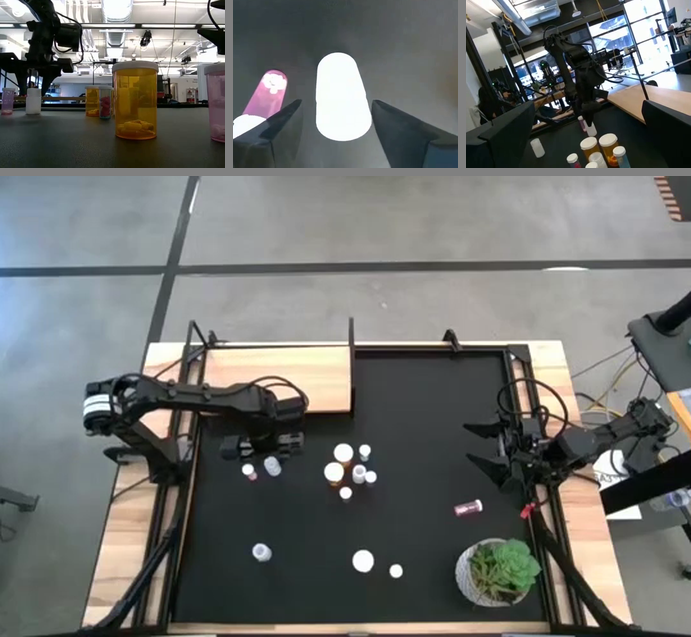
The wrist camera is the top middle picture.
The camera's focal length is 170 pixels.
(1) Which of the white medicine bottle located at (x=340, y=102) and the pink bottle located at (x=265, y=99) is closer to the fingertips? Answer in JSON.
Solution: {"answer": "white medicine bottle"}
